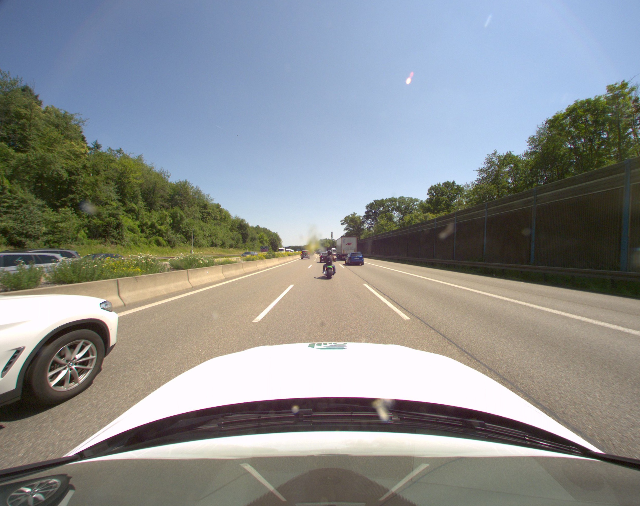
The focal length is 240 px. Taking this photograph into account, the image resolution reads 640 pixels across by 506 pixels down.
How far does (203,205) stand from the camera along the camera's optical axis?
7809 cm

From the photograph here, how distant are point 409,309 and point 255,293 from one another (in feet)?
18.1

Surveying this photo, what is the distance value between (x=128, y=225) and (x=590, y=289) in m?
58.4

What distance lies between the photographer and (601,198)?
10.1 m

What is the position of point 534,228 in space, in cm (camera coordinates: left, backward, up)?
(-1174, -1337, 129)

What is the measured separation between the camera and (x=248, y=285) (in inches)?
444

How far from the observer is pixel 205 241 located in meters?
61.0

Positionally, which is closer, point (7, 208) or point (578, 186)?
point (578, 186)

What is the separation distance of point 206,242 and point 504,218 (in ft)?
208

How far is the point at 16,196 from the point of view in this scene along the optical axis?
26987 mm

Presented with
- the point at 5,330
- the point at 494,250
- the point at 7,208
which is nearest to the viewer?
the point at 5,330

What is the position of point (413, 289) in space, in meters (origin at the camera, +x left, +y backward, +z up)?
(-3.55, -9.52, -1.48)

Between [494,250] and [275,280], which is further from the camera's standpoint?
[494,250]

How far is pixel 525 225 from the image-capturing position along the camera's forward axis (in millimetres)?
13880

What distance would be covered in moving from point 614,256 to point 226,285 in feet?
54.1

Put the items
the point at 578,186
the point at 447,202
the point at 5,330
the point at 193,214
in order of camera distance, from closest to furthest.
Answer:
the point at 5,330 < the point at 578,186 < the point at 193,214 < the point at 447,202

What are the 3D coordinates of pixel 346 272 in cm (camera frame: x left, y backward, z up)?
(-160, -1738, -152)

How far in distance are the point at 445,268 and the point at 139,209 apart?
2330 inches

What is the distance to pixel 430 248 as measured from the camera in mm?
26386

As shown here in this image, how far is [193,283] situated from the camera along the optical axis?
35.1ft

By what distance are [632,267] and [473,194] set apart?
209 ft

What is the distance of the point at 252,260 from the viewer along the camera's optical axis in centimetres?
2308

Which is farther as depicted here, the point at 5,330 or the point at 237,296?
the point at 237,296
